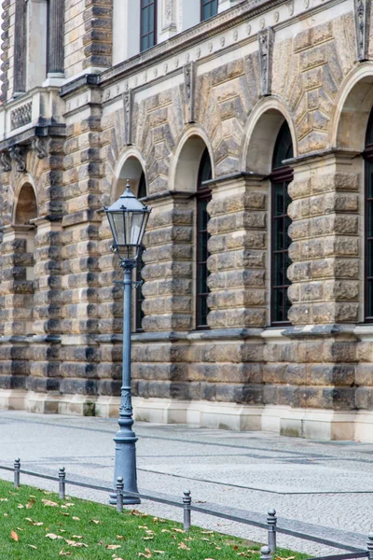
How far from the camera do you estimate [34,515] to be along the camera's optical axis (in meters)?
12.9

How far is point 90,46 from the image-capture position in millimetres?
33031

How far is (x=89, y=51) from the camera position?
33062mm

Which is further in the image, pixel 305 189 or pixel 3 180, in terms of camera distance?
pixel 3 180

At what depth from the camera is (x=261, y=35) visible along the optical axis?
25.2m

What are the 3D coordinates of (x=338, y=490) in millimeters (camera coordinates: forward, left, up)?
(14914, -1666, -2312)

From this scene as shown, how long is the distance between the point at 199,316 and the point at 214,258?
228 cm

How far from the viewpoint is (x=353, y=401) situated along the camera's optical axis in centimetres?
2270

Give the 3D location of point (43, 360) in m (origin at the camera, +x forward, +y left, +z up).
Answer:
(35.12, 3.71, -2.09)

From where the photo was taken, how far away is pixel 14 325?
1501 inches

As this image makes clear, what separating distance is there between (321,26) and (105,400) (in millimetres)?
11957

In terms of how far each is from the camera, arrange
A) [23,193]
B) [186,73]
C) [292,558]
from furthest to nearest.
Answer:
1. [23,193]
2. [186,73]
3. [292,558]

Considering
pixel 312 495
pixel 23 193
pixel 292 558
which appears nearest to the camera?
pixel 292 558

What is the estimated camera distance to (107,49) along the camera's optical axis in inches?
1300

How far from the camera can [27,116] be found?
36062 mm

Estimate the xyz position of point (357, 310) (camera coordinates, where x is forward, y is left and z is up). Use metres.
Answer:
(22.94, -2.89, -0.51)

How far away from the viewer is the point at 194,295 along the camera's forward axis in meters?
29.1

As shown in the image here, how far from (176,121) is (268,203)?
3875 mm

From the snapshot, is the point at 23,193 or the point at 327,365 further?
the point at 23,193

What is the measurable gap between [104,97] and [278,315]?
9.25 meters

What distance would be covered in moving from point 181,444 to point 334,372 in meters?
2.83

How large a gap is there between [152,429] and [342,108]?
7.57m

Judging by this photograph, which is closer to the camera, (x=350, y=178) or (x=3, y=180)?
(x=350, y=178)
